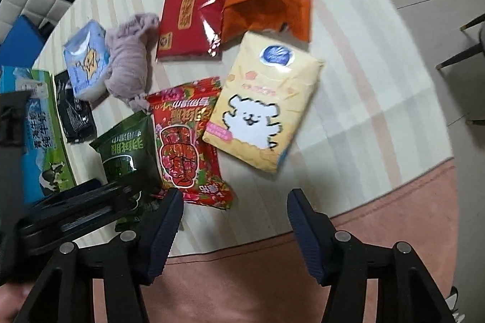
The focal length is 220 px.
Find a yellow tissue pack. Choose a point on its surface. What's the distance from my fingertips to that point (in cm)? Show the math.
Where the fingertips would meet: at (236, 196), depth ≈ 12.9 cm
Yellow tissue pack: at (272, 77), depth ≈ 14.4 cm
Ahead = object depth - fingertip depth = 14.4 - 12.9 = 1.5 cm
Right of the fingertips ≈ 2.4 cm
Down from the fingertips ≈ -7.6 cm
Total distance = √(ahead² + right² + down²) = √(1.5² + 2.4² + (-7.6)²) = 8.1 cm
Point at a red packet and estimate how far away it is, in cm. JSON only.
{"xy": [191, 21], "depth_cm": 18.7}
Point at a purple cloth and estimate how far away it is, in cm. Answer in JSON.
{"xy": [127, 42], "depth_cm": 19.0}
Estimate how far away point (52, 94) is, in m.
0.28
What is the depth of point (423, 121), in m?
0.14
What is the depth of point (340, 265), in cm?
5.9
